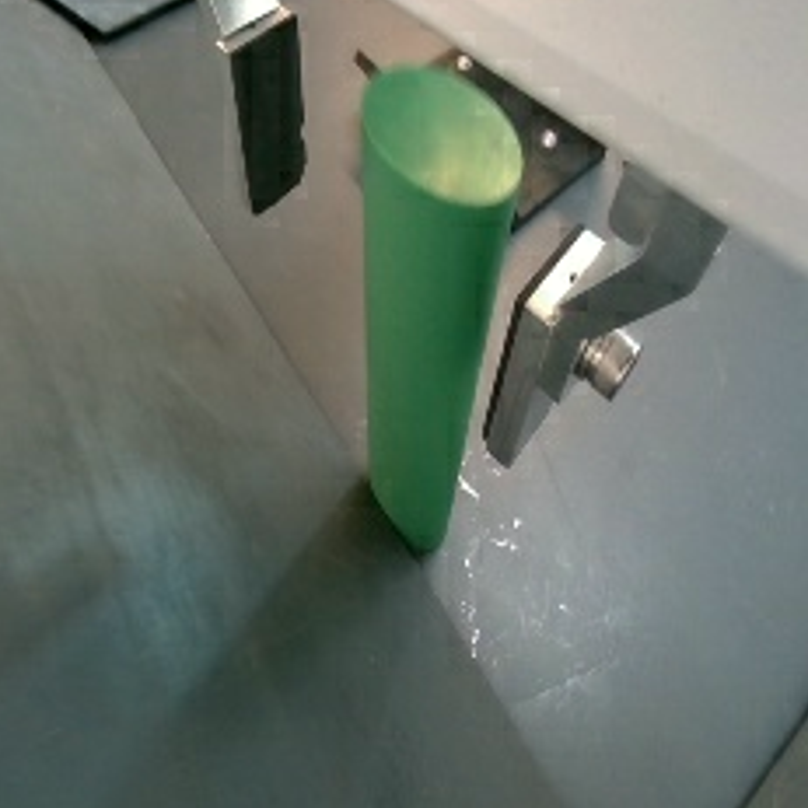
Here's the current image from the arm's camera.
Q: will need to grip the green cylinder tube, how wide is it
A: 33 mm
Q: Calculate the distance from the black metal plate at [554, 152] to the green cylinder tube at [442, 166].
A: 249 mm
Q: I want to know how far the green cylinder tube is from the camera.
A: 118 mm
